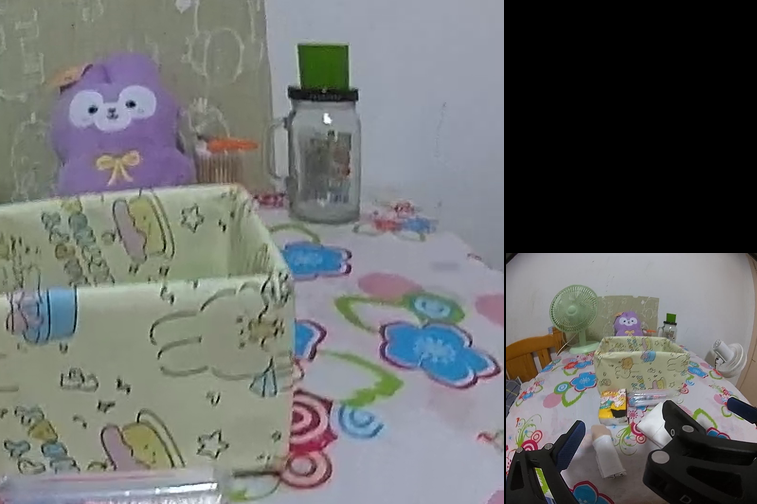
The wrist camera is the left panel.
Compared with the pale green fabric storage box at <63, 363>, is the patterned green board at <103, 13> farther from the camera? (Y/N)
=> Y
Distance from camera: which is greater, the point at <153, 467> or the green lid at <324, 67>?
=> The green lid at <324, 67>
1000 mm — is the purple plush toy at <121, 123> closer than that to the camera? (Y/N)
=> Y
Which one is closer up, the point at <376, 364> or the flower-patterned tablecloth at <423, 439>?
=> The flower-patterned tablecloth at <423, 439>
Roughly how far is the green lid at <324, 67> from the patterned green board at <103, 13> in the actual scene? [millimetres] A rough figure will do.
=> 266 mm
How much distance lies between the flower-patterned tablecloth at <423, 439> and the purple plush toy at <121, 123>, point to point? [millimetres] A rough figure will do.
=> 433 mm
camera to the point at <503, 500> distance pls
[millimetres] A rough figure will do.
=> 237 mm
